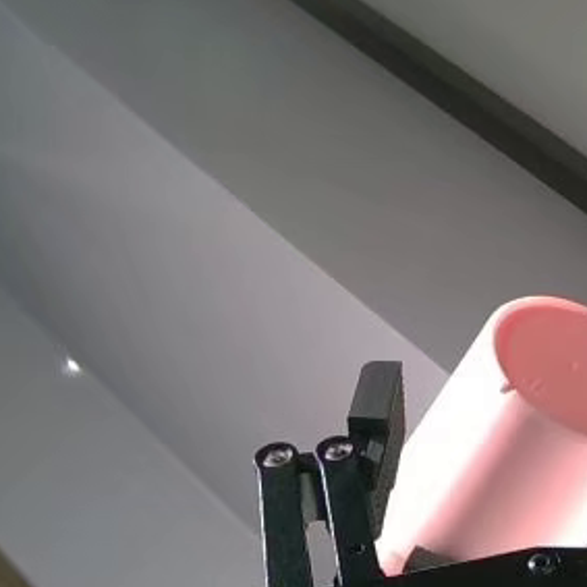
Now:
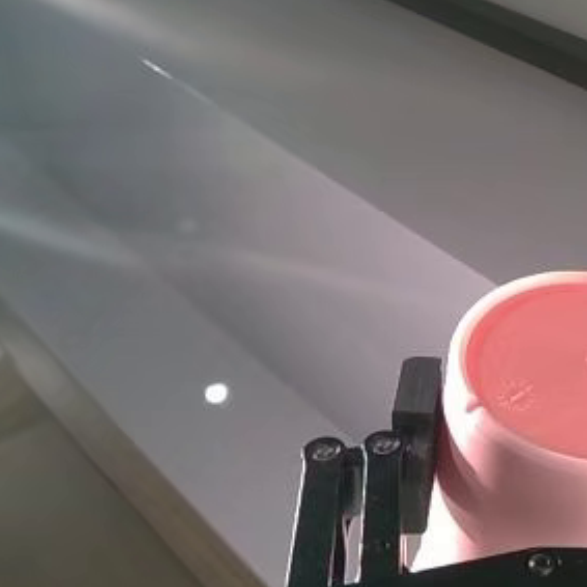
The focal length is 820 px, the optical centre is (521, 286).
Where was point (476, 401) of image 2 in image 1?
[508, 384]
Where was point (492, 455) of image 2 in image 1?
[517, 427]
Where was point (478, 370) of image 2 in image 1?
[506, 359]
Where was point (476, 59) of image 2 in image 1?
[317, 37]
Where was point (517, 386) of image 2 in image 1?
[534, 379]
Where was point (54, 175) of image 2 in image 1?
out of view
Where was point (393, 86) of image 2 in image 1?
[229, 45]
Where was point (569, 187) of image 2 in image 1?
[397, 184]
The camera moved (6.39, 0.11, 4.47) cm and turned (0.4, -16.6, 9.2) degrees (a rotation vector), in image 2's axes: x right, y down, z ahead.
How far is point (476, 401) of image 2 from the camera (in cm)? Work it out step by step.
Match in image 1: (508, 384)
Lens distortion: small
Without the rotation = (508, 384) rotated by (-0.4, 16.6, -9.2) degrees = (768, 375)
Disparity in x = 768 - 476 = 292 px
Pixels from centre = 768 - 521 = 247 px
Depth = (focal length * move right - pixels from centre * move ahead) / disparity = (820 * 6.39 - 247 * 4.47) / 292 = (5239.8 - 1104.09) / 292 = 4135.71 / 292 = 14.2 cm
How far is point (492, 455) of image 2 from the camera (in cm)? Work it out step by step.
Match in image 1: (517, 427)
Lens distortion: small
Without the rotation = (517, 427) rotated by (-0.4, 16.6, -9.2) degrees = (785, 419)
Disparity in x = 785 - 492 = 293 px
Pixels from centre = 785 - 521 = 264 px
Depth = (focal length * move right - pixels from centre * move ahead) / disparity = (820 * 6.39 - 264 * 4.47) / 293 = (5239.8 - 1180.08) / 293 = 4059.72 / 293 = 13.9 cm
